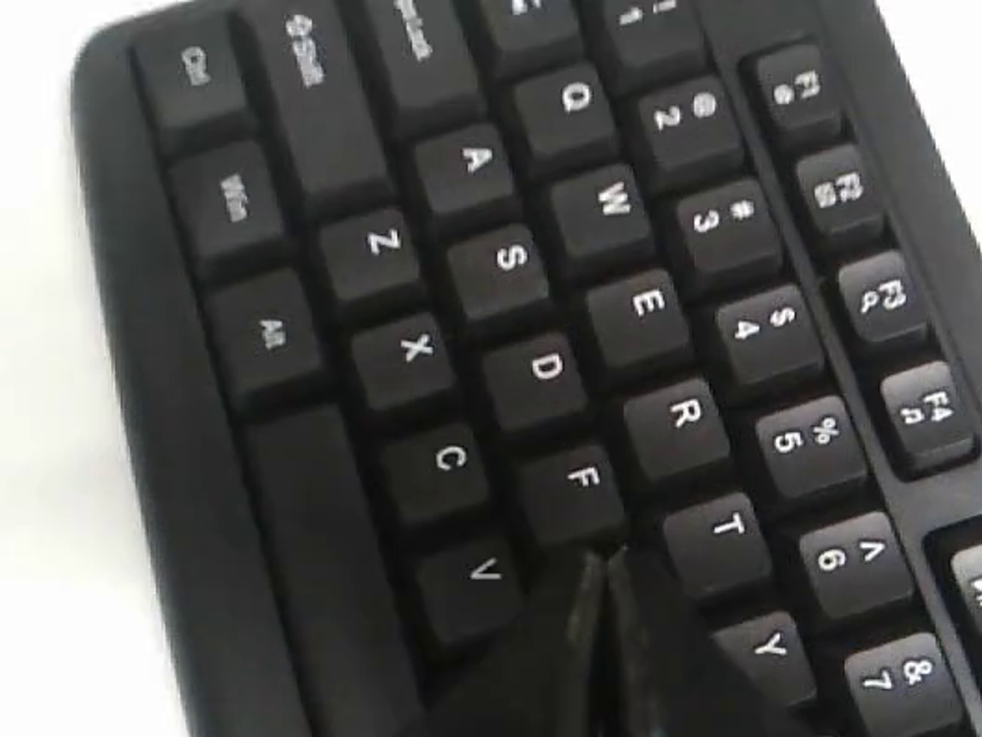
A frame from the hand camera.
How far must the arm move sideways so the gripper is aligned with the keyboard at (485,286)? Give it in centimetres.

Left: 1.8 cm

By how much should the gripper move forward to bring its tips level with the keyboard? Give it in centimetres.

Approx. 4.4 cm

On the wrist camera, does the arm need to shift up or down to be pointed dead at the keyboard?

Up

